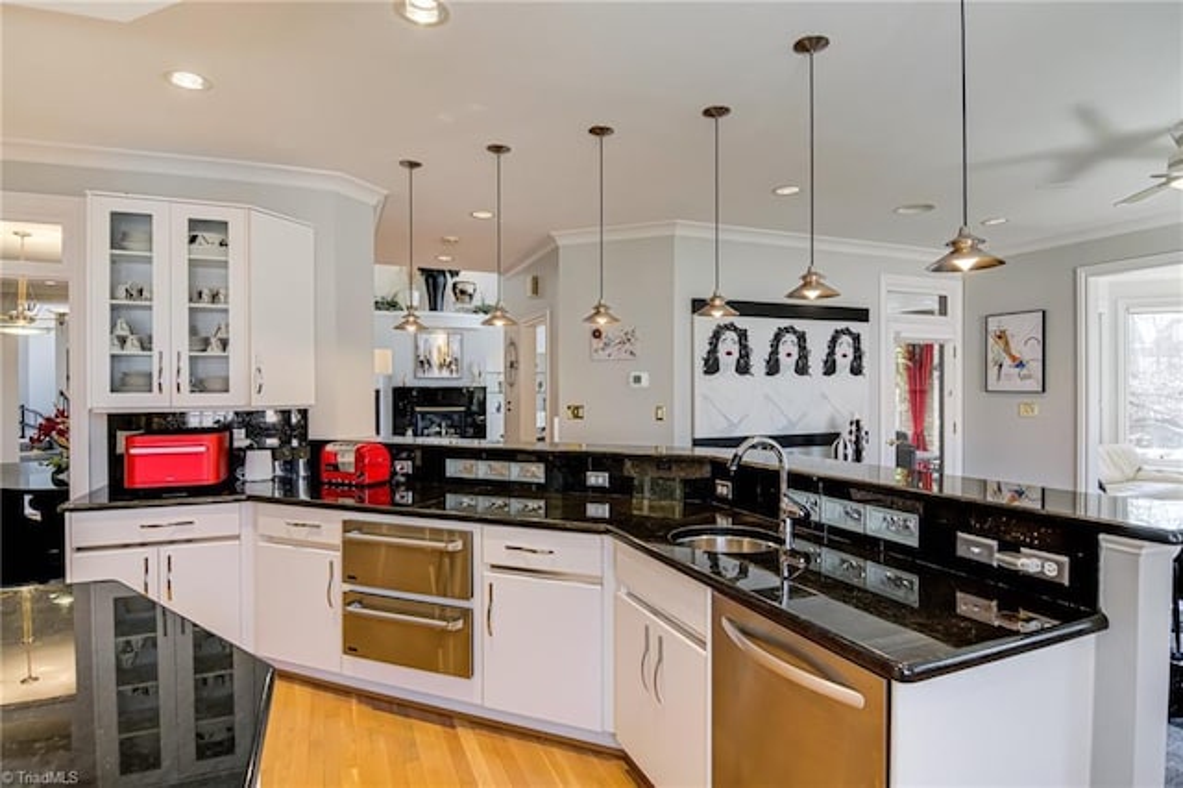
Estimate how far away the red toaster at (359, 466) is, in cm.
336.9
